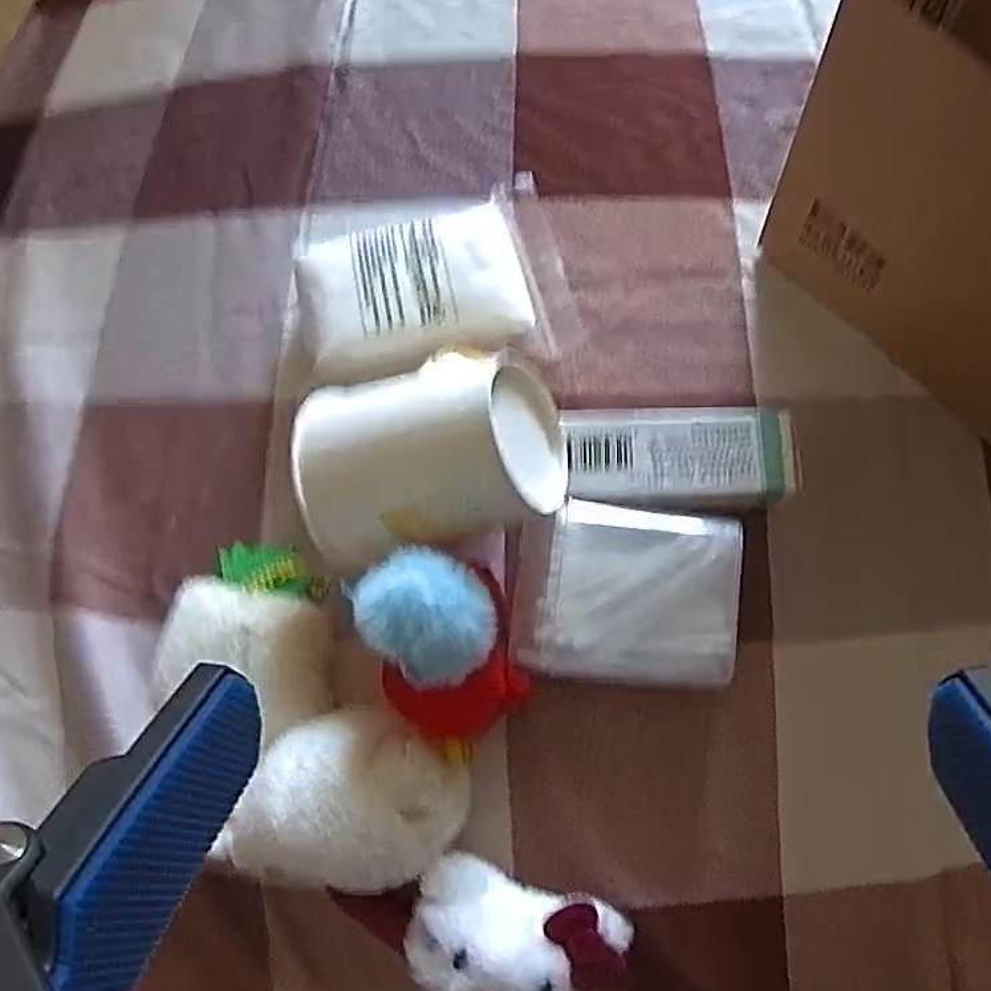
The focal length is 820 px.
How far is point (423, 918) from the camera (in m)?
0.235
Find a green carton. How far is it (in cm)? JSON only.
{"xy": [679, 457], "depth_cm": 30.0}
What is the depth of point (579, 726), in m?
0.299
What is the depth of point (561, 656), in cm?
28.1
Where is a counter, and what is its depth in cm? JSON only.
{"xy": [633, 72], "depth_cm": 40.8}
